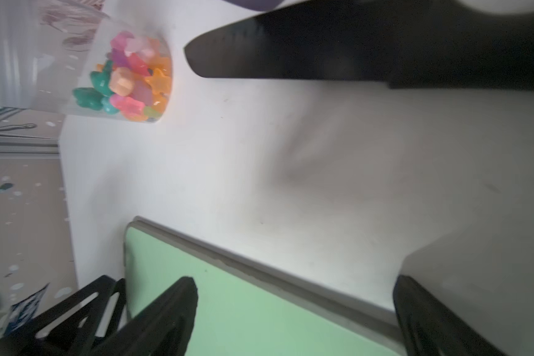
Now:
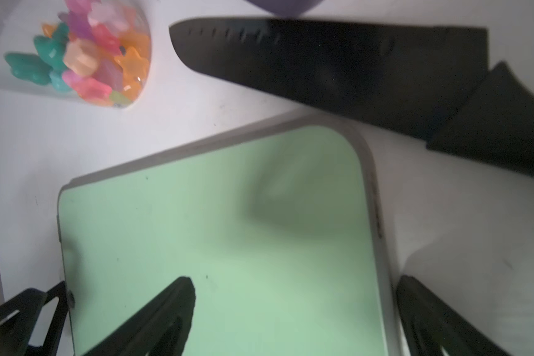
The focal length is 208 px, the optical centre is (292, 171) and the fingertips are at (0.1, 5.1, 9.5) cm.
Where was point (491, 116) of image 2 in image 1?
[440, 39]
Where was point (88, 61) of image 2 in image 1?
[125, 83]
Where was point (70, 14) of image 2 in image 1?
[113, 51]
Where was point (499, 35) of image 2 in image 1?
out of view
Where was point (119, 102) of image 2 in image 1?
[152, 116]
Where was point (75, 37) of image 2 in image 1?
[116, 67]
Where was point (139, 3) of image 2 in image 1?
[161, 34]
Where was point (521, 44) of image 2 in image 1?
out of view
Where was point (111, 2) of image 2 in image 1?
[141, 36]
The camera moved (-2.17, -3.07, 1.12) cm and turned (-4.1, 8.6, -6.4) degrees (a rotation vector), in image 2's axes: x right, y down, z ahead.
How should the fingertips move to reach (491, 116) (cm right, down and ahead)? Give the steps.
Same point in image 1: (440, 39)
Lens distortion: small
Corrected for the turn = (440, 39) rotated by (4.1, -8.6, 6.4) degrees = (416, 46)
Disparity in x = 416 - 491 = -75 px
Pixels from centre = 416 - 292 = 124 px
Depth = (focal length * move right - pixels from centre * move ahead) / disparity = (208 * (-2.17) - 124 * 1.12) / (-75) = (-451.36 - 138.88) / (-75) = -590.24 / (-75) = 7.9 cm
Right of the camera ≈ 7.5 cm
Down from the camera ≈ -1.9 cm
Offset = (right, down, depth) - fingertips = (7.5, -1.9, 7.9) - (0.1, 5.1, 9.5) = (7.4, -7.0, -1.6) cm
Between the fingers? no
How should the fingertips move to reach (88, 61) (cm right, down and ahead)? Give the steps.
Same point in image 1: (125, 83)
Lens distortion: small
Corrected for the turn = (125, 83) rotated by (4.1, -8.6, 6.4) degrees = (72, 26)
Disparity in y = 26 - 61 = -35 px
Pixels from centre = 26 - 171 = -145 px
Depth = (focal length * move down - pixels from centre * move ahead) / disparity = (208 * (-3.07) - (-145) * 1.12) / (-35) = (-638.56 - (-162.4)) / (-35) = -476.16 / (-35) = 13.6 cm
Right of the camera ≈ -13.5 cm
Down from the camera ≈ -6.7 cm
Offset = (right, down, depth) - fingertips = (-13.5, -6.7, 13.6) - (0.1, 5.1, 9.5) = (-13.6, -11.8, 4.1) cm
Between the fingers? no
